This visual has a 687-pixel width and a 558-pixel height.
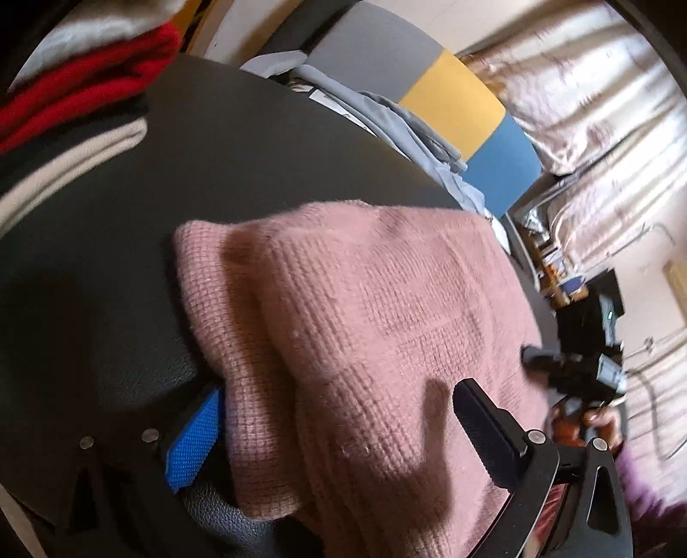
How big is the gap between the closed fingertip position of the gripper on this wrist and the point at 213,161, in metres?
0.18

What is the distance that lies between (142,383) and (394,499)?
11.7cm

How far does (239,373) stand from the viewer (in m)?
0.10

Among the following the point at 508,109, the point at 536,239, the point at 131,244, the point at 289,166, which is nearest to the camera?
the point at 131,244

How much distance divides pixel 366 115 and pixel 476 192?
513 millimetres

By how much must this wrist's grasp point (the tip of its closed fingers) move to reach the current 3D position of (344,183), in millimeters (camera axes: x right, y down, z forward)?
(2, -157, 130)

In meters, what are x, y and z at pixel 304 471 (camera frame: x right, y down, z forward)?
(-0.016, 0.071, 0.092)

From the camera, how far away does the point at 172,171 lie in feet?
0.48

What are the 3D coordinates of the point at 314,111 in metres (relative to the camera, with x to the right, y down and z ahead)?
(-0.043, -0.285, 0.325)

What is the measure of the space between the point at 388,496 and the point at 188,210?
0.19 m

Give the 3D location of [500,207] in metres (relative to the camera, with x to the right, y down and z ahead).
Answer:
(0.748, -0.437, 1.037)

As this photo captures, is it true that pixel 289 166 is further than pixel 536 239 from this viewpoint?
No

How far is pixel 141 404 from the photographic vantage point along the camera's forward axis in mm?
86

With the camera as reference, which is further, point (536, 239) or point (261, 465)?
point (536, 239)

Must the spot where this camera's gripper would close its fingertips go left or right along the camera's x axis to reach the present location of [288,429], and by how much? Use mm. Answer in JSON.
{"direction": "left", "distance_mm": 22}

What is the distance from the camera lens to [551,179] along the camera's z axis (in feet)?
3.40

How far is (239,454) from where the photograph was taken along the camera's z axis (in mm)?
88

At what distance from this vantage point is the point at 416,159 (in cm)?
70.5

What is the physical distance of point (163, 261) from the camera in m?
0.12

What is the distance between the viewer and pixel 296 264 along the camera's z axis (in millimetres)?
99

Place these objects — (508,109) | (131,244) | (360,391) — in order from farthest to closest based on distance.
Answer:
(508,109), (131,244), (360,391)

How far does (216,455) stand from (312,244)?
102 millimetres

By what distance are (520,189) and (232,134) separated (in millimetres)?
1278

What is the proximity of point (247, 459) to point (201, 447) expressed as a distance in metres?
0.02

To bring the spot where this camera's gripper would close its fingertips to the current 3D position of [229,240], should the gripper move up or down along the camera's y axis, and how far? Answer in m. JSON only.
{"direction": "up", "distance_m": 0.064}

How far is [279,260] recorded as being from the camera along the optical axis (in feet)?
0.33

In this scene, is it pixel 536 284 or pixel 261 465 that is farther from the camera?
pixel 536 284
